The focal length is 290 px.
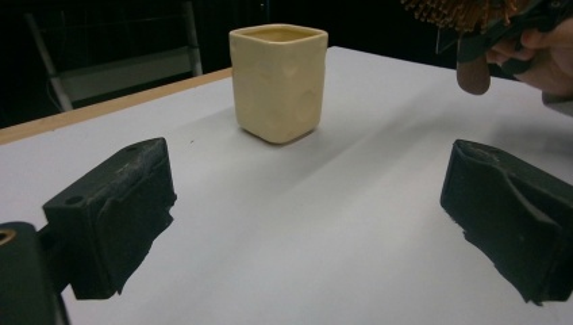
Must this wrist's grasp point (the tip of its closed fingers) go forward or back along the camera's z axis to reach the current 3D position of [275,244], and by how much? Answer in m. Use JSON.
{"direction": "forward", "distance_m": 0.102}

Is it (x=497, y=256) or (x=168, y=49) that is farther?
(x=168, y=49)

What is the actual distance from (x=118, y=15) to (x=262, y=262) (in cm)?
174.1

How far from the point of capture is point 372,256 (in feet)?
0.68

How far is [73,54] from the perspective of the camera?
1.42 meters

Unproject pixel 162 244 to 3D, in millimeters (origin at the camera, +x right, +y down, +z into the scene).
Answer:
(-90, 59, 212)

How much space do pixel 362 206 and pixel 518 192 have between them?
0.612 feet

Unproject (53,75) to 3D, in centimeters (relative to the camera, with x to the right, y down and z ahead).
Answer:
(-106.5, -40.0, 132.8)

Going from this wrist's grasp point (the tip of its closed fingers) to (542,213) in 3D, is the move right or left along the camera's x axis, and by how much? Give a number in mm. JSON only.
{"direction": "right", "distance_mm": 44}

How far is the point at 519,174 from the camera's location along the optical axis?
0.222 feet

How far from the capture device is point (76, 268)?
6.2cm

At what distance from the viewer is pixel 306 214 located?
0.24m

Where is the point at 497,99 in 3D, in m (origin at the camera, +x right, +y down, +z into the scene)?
(0.330, -0.099, 0.454)

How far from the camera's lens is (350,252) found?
20.9 centimetres

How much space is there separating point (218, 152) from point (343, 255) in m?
0.17

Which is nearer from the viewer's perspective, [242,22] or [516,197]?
[516,197]

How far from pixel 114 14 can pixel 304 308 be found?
177.9 cm

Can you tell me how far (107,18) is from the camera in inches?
57.63

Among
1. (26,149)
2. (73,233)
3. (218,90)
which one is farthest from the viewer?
(218,90)

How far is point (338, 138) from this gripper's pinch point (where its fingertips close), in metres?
0.24

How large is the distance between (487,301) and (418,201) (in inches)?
3.65

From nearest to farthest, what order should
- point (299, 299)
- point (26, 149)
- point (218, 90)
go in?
point (299, 299)
point (26, 149)
point (218, 90)

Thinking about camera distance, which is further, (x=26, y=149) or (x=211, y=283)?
(x=26, y=149)

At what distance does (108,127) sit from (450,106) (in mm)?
469

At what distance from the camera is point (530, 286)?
0.06 meters

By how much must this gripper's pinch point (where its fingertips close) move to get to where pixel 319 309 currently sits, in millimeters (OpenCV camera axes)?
(10, 85, 63)

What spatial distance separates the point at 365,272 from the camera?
0.641ft
